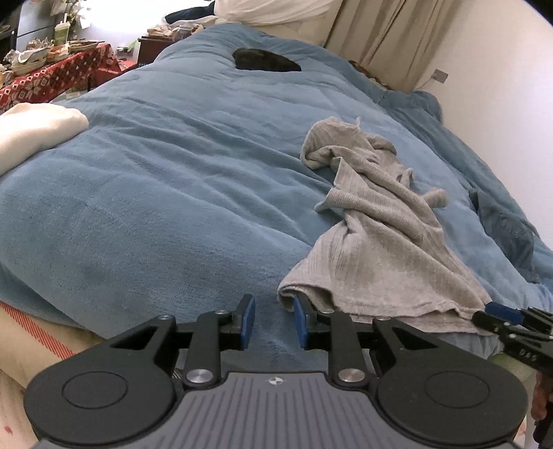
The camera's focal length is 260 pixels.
Can you tell if the spot at (x=131, y=137) is more than 18 in away from the camera? True or false?
false
Are the camera and the spot at (x=314, y=194) separated by more than 5.7 in? True or false?
true
how far away is the spot at (x=442, y=147) from the camera in this shot
Reply in plain English.
40.6 in or so.
what is distance of the spot at (x=260, y=411) to the camera
Reply in plain English.
Somewhere near 2.0 in.
Need depth of the spot at (x=305, y=184) from the camera. Reply in plain English.
13.9 in from the camera.
Let me know the depth of the spot at (x=466, y=209). Reply in plain English.
About 16.6 in from the camera.
